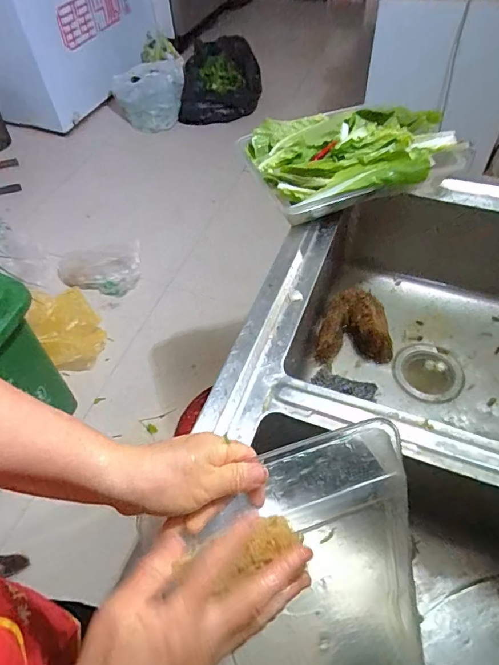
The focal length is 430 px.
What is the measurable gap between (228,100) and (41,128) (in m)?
0.942

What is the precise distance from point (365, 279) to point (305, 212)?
269mm

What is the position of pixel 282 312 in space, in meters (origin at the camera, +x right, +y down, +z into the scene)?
(0.044, -0.026, 0.576)

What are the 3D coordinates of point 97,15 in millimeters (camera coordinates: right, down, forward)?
(-712, -1489, 2040)

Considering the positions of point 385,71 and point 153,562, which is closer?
point 153,562

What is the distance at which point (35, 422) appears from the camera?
29.7cm

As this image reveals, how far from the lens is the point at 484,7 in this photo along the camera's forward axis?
1.303m

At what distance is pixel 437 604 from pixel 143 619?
1.457ft

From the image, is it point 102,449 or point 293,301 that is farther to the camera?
point 293,301

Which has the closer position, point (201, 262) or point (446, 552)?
point (446, 552)

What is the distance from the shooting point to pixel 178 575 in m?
0.281

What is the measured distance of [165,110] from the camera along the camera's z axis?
2.144 m

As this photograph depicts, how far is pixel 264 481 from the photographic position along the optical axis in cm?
33.6

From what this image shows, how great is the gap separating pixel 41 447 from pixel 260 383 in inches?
10.81

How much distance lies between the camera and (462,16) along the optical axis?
4.405 ft

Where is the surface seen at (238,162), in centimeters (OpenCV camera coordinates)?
(-4.9, -78.4, 199.9)

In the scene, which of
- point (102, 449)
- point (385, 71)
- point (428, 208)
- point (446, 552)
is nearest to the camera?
point (102, 449)

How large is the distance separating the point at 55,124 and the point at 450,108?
5.822 feet

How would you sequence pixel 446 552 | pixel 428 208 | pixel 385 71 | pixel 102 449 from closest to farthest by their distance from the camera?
pixel 102 449 < pixel 446 552 < pixel 428 208 < pixel 385 71

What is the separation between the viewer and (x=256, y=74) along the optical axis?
2238 millimetres

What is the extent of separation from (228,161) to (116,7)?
965mm

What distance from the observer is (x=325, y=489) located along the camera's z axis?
0.338 meters

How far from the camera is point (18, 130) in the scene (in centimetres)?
219.5
